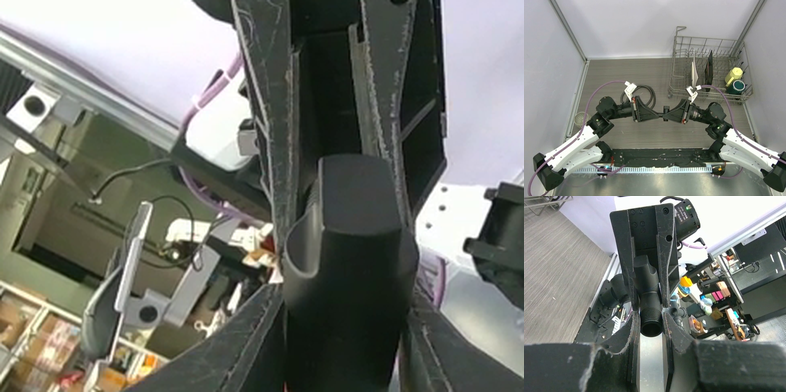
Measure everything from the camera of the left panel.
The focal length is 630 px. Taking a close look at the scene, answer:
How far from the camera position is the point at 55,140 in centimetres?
88.8

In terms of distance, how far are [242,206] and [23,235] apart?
4.75 m

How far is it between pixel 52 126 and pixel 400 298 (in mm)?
794

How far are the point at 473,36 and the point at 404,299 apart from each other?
0.66 meters

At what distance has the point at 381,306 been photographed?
0.11 meters

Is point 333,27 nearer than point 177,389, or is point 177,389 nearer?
point 177,389

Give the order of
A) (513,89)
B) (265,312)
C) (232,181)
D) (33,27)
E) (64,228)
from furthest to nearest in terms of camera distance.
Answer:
1. (64,228)
2. (33,27)
3. (513,89)
4. (232,181)
5. (265,312)

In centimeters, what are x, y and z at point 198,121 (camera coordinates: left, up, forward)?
(5.0, 6.0, 52.9)

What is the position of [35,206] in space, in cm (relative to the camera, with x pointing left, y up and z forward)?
(171.3, -8.8, 512.3)

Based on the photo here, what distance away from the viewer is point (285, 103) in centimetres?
17.7

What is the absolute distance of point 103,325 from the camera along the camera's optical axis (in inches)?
25.73

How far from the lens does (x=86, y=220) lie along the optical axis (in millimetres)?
5212

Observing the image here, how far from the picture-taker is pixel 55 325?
3.95 m

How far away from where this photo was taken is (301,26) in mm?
210

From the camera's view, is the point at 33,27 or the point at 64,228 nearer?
the point at 33,27

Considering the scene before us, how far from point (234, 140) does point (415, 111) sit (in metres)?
0.32

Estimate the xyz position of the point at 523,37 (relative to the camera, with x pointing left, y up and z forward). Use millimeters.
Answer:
(-298, 182, 692)

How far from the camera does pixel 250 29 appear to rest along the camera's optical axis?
189 mm

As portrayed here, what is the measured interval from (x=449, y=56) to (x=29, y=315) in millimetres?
3725

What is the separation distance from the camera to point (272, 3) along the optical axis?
0.19 metres

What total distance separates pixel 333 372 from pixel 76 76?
28.98 inches

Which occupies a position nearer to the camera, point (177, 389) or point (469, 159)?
point (177, 389)

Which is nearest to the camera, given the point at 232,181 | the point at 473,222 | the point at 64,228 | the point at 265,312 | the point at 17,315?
the point at 265,312
